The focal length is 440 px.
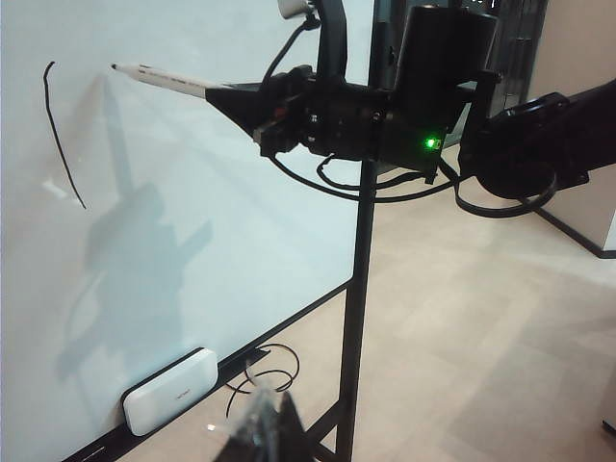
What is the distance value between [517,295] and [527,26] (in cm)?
216.8

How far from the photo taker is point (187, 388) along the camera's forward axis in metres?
0.573

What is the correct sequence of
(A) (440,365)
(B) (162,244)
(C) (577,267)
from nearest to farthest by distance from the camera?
(B) (162,244)
(A) (440,365)
(C) (577,267)

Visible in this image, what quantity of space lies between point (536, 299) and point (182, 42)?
207.8 cm

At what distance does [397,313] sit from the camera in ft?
6.439

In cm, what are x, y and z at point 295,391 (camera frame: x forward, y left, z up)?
(152.5, 7.1, -55.5)

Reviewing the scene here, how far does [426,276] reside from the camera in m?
2.270

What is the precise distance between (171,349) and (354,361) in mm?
542

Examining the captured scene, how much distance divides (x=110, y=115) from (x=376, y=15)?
1.508 feet

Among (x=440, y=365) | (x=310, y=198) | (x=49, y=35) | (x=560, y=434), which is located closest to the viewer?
(x=49, y=35)

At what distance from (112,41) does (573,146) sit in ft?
1.310

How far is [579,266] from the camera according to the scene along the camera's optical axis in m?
2.391

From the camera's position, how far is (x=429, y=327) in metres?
1.867

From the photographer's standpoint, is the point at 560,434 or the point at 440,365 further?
the point at 440,365

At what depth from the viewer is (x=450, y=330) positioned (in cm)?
185.5

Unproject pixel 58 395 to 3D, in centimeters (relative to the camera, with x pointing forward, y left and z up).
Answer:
(46.8, 27.5, -17.4)

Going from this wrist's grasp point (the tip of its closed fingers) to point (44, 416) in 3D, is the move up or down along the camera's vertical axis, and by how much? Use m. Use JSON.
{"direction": "down", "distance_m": 0.157}

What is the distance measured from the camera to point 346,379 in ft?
3.401

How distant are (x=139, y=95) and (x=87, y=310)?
232 mm

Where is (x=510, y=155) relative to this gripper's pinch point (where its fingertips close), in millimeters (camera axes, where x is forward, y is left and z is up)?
(211, -145, 91)

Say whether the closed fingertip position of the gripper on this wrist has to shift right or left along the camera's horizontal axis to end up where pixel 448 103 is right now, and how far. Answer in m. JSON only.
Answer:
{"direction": "right", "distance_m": 0.101}

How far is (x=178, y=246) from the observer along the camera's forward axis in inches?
21.09

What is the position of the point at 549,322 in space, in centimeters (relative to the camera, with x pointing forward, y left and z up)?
(191.5, -101.4, -39.6)

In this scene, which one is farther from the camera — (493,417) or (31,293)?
(493,417)

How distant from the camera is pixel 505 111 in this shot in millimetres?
309

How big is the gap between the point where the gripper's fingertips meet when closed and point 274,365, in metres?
1.621
